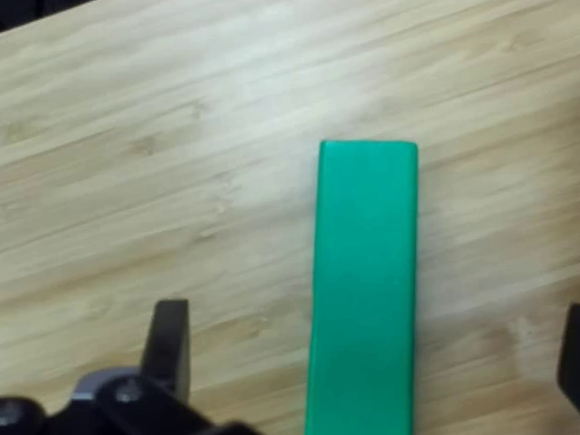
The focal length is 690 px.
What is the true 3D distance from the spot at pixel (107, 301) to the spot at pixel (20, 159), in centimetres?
About 5.8 centimetres apart.

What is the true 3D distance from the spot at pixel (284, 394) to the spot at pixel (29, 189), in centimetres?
About 10.8 centimetres apart.

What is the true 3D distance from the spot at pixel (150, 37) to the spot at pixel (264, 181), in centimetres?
About 6.5 centimetres apart.

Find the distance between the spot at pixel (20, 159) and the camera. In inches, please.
That's 9.0 inches.

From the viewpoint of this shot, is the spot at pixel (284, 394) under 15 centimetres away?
Nope.

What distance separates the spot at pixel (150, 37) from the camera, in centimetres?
That's 23.6 centimetres.

